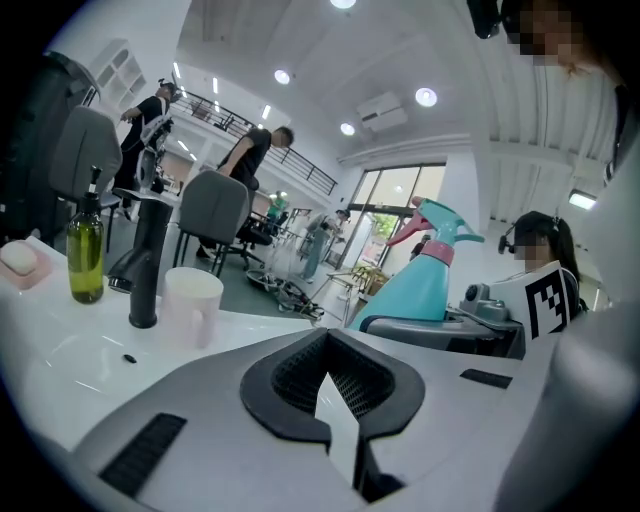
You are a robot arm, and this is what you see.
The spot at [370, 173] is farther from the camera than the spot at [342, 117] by 1.28m.
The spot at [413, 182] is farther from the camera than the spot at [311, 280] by 1.48m.
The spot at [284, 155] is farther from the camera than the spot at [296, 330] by 4.78m.
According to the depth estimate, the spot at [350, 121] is 4.35m from the camera.
